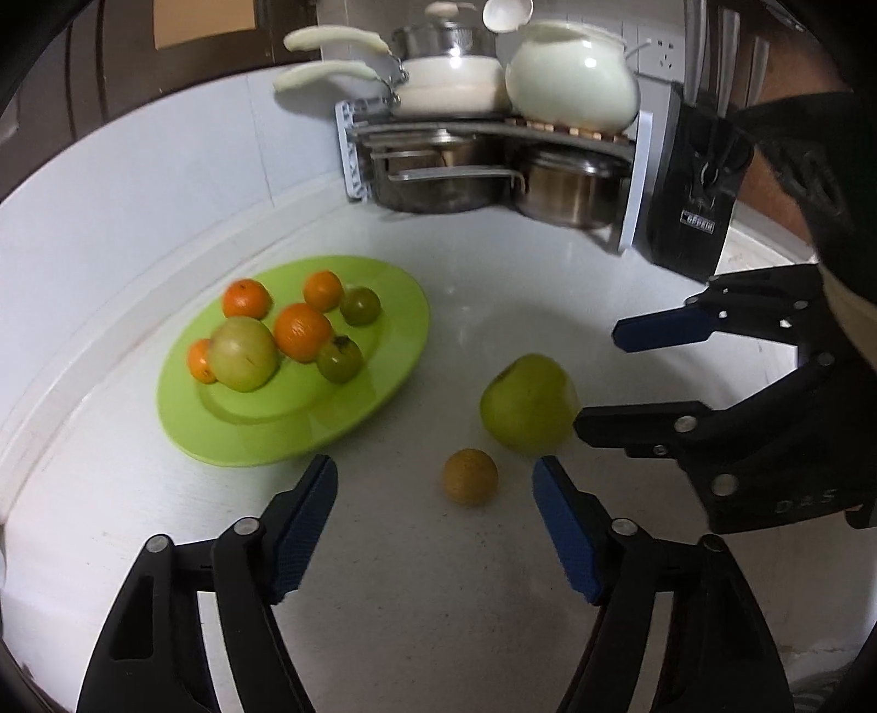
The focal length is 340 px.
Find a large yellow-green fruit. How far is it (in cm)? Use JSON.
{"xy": [531, 405], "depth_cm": 14.6}
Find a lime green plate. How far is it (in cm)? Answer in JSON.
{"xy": [300, 412], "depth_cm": 19.0}
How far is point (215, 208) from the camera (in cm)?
30.9
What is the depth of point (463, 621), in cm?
11.6
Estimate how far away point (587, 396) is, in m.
0.198
